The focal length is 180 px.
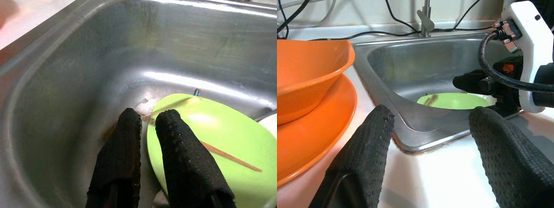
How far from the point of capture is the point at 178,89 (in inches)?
15.34

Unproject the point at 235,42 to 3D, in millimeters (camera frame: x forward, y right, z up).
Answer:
(337, 190, 116)

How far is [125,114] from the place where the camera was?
0.310 ft

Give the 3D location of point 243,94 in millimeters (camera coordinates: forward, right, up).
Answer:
(391, 239, 16)

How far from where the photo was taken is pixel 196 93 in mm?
387

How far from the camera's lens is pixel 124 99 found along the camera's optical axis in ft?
1.163

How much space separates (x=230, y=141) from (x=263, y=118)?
102mm

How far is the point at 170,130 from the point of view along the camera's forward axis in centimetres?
7.9

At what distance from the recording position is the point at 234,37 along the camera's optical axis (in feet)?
1.085

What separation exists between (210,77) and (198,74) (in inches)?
1.13

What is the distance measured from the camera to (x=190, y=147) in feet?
0.221

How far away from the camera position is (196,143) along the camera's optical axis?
0.229 feet

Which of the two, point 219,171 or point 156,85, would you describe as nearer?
point 219,171

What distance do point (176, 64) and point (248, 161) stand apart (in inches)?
9.01

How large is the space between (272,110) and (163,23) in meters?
0.290

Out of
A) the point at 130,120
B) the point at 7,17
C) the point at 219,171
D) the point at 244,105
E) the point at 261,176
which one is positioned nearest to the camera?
the point at 219,171

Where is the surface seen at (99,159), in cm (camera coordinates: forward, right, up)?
(6.8, -1.5, -2.3)

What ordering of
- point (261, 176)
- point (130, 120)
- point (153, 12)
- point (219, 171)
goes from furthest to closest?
1. point (153, 12)
2. point (261, 176)
3. point (130, 120)
4. point (219, 171)

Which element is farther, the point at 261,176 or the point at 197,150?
the point at 261,176

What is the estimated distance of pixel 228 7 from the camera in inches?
12.10

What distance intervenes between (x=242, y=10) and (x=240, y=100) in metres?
0.184

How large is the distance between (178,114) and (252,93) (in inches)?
14.90

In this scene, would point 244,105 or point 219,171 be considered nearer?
point 219,171
